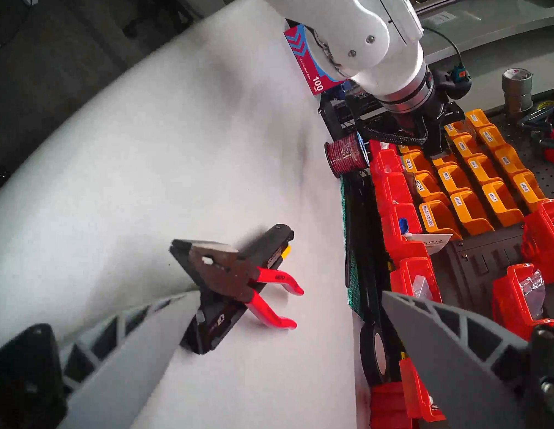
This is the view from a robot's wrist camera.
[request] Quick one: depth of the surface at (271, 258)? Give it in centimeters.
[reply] 24.2
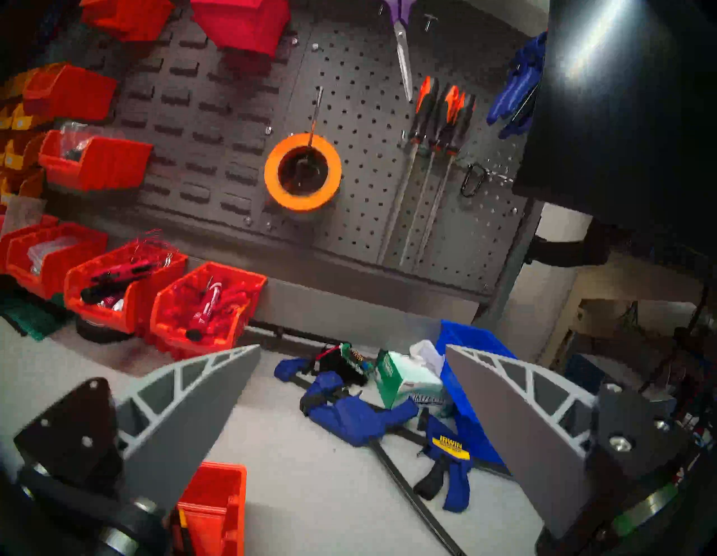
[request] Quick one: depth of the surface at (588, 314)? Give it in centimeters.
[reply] 63.1
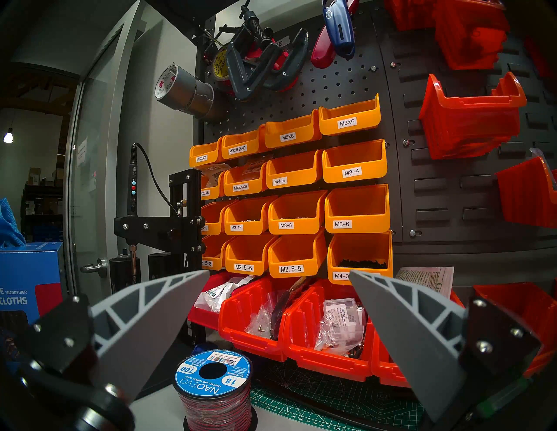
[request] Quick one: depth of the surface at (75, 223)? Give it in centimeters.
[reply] 114.8
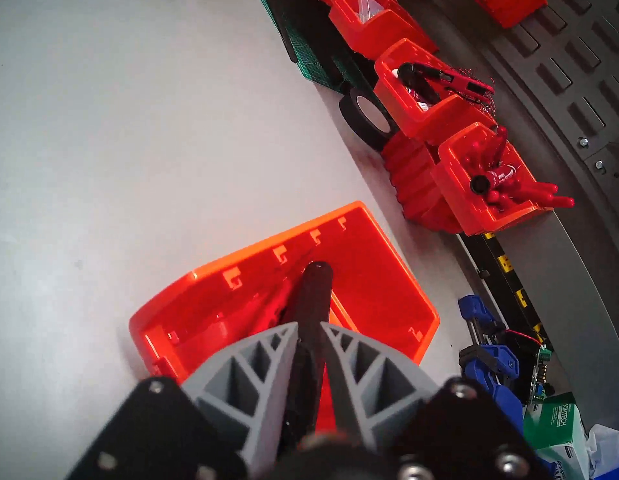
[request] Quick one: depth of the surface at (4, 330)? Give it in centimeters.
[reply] 11.8
